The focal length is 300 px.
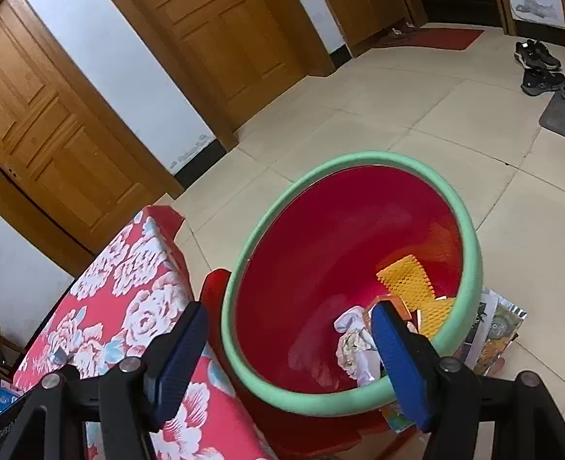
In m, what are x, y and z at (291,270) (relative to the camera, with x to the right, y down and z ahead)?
(0.012, 0.051, 0.371)

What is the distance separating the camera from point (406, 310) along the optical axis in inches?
15.59

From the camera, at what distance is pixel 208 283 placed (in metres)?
0.387

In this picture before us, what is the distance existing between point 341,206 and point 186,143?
1569mm

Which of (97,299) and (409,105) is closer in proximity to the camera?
(97,299)

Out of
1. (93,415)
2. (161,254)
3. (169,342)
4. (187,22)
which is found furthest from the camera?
(187,22)

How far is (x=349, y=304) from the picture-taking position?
44.8 cm

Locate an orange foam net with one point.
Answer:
(409, 285)

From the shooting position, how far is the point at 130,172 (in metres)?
1.769

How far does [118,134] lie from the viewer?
1.444 metres

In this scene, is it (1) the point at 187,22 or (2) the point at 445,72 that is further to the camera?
(1) the point at 187,22

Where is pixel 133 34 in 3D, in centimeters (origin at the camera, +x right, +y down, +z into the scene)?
(-81.8, -105.7, 121.5)

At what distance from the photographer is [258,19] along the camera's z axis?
1701mm

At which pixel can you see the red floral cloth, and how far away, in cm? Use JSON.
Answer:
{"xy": [142, 314], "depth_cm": 29.5}

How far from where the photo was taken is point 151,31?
49.55 inches

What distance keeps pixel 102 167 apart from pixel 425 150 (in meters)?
1.844

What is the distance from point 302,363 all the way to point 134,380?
0.324 metres

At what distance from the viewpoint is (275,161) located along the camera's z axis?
1.475m

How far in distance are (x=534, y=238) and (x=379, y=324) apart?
80.8 centimetres
